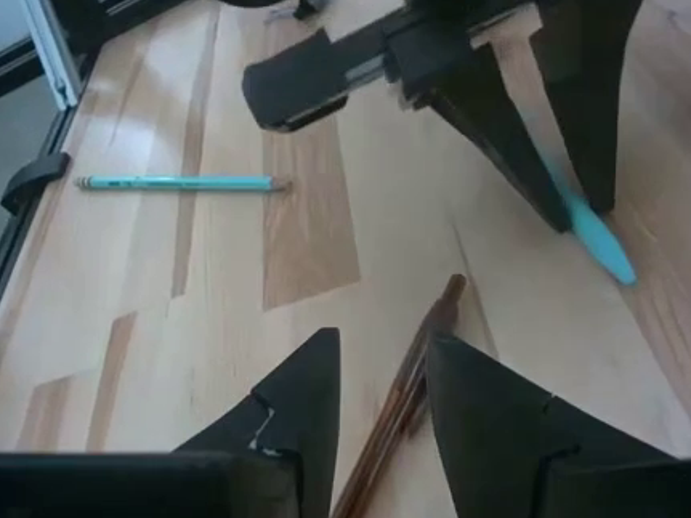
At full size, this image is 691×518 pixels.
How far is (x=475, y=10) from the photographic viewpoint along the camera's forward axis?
0.174m

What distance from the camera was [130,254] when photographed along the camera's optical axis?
29.4cm

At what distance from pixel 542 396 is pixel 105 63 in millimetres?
538

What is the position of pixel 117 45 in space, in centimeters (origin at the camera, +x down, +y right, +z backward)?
(-21.2, -22.6, -51.0)

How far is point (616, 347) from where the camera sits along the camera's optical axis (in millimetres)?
164

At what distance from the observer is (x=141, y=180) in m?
0.328

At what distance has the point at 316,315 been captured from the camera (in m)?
0.217

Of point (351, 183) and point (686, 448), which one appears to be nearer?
point (686, 448)

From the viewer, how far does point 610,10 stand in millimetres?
170

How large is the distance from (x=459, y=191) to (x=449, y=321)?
0.066m

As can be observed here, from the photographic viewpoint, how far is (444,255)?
21.0 centimetres

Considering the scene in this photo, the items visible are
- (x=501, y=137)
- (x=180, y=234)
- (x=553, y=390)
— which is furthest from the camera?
(x=180, y=234)

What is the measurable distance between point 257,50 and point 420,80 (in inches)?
9.81

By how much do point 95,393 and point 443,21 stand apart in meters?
0.216

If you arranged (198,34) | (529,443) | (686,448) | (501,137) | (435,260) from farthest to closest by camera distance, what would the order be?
1. (198,34)
2. (435,260)
3. (501,137)
4. (686,448)
5. (529,443)

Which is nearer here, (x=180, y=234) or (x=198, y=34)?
(x=180, y=234)

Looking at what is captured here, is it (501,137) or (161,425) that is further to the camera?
(161,425)

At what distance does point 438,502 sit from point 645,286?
97 millimetres

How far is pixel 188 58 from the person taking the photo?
424mm

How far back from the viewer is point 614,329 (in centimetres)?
16.8

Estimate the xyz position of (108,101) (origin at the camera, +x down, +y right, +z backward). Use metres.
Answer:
(-0.133, -0.202, -0.436)

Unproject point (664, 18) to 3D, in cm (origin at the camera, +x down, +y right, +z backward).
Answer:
(-11.1, 14.7, -24.1)

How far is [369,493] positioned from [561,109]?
15.3 centimetres
